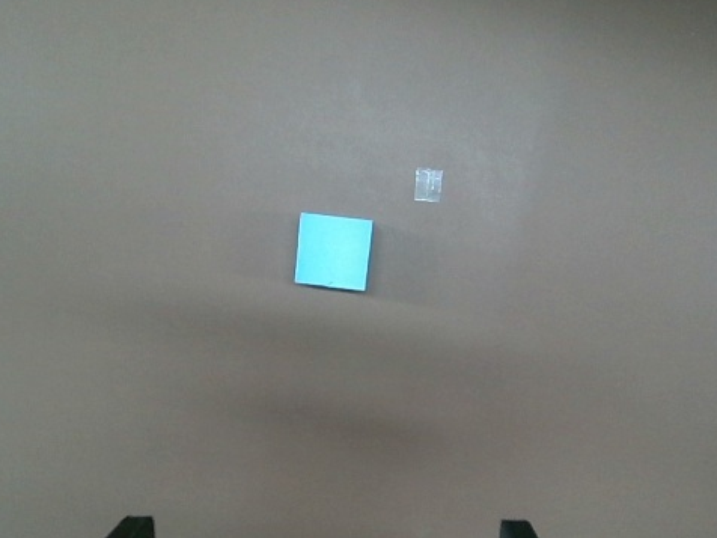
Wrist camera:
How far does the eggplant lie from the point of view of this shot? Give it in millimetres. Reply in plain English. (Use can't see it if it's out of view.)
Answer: can't see it
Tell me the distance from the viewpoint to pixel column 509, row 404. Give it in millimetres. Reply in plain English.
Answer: Depth: 574 mm.
